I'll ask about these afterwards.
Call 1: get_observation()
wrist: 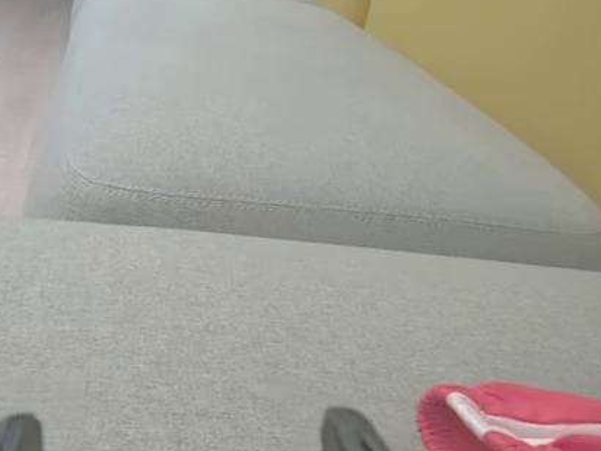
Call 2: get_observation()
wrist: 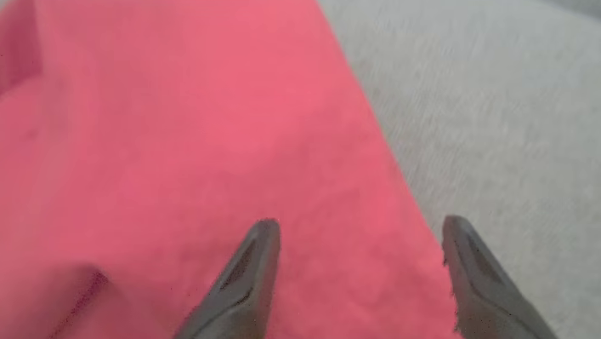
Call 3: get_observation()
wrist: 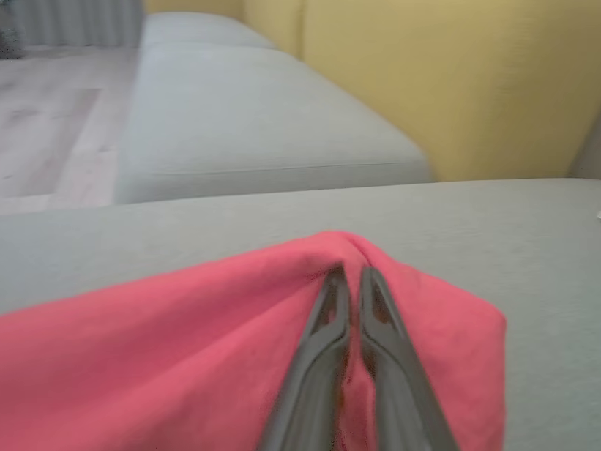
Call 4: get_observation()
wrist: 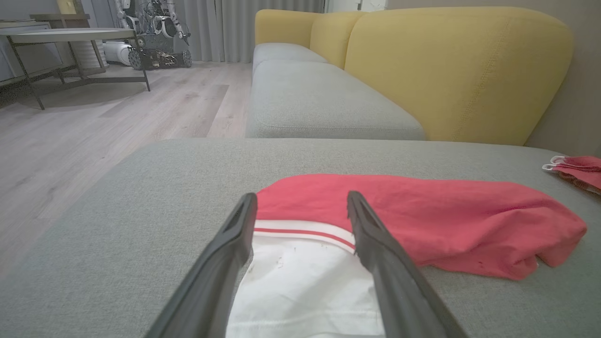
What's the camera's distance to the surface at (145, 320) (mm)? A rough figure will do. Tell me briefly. Close to 186 millimeters.
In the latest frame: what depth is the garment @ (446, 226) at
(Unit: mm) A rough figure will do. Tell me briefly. Close to 244 millimeters.
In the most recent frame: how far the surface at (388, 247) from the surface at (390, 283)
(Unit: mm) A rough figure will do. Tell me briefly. Estimated: 12 millimeters.
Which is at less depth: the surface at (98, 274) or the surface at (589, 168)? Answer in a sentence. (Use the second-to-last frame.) I'd say the surface at (98, 274).
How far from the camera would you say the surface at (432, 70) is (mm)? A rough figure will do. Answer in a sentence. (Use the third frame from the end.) The depth is 222 millimeters.
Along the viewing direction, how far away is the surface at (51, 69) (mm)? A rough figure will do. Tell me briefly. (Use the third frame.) Roughly 2490 millimeters.
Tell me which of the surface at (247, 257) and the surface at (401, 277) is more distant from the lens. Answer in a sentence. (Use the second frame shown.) The surface at (401, 277) sits farther back.
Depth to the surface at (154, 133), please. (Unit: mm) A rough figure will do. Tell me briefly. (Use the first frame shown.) Roughly 672 millimeters.
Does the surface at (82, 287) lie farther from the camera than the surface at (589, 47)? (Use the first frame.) no
